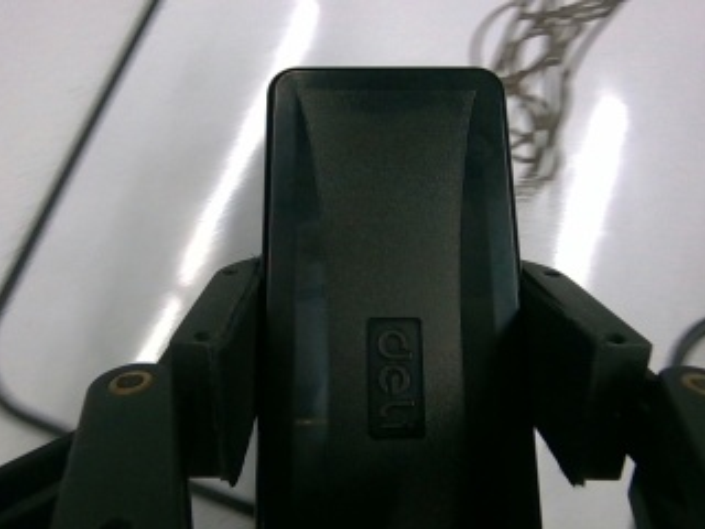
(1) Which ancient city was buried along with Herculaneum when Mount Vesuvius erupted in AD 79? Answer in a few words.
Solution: Pompeii
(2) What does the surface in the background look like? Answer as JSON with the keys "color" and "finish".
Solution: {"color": "white", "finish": "shiny"}
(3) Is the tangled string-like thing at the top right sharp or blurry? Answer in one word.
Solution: Blurry
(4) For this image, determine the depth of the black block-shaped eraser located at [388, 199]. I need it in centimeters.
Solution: 8.4 centimeters.
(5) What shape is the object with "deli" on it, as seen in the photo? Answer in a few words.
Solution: A rectangle with rounded corners
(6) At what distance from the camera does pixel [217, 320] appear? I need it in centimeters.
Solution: 6.9 centimeters.
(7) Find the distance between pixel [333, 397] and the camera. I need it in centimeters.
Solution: 7.6 centimeters.
